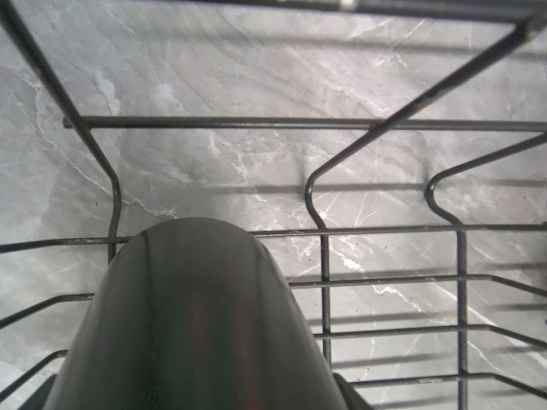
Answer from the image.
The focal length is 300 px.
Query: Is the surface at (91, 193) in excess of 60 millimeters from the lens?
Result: Yep.
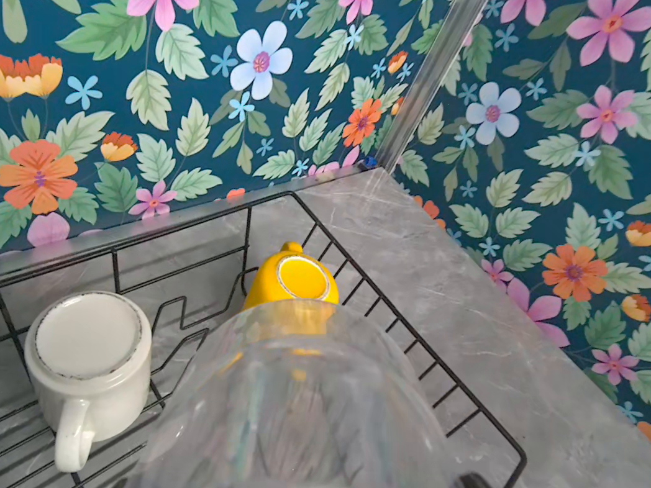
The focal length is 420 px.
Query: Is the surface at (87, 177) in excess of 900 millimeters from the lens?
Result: Nope.
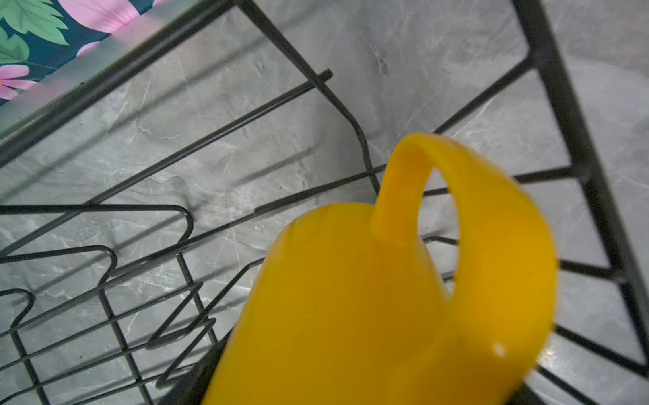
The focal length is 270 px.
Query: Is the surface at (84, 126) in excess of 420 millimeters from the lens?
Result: Nope.
